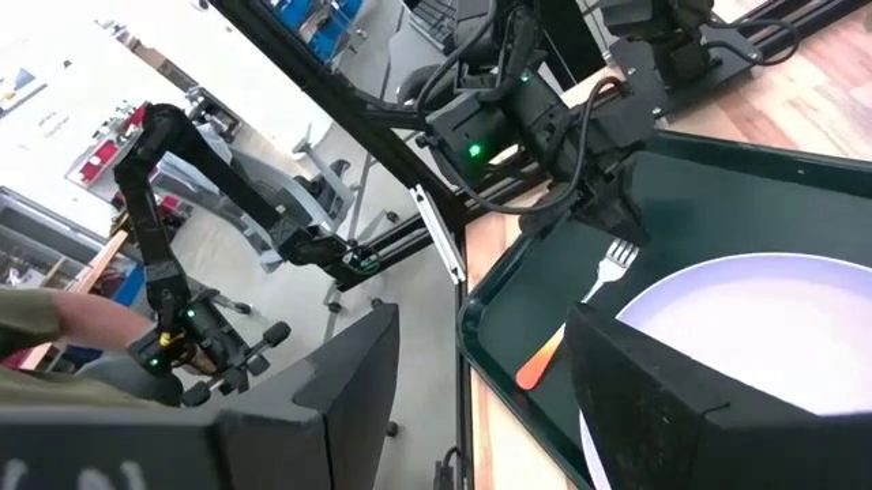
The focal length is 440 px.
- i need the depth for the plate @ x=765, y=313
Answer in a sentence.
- Along the camera's viewing axis, the plate is 356 millimetres out.
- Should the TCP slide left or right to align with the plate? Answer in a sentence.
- From the hand's current position, the plate is to the right.
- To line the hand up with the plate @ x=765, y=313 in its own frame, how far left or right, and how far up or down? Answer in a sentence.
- The sideways and vertical offset from the gripper's axis to the plate @ x=765, y=313 is 255 millimetres to the right and 119 millimetres down.
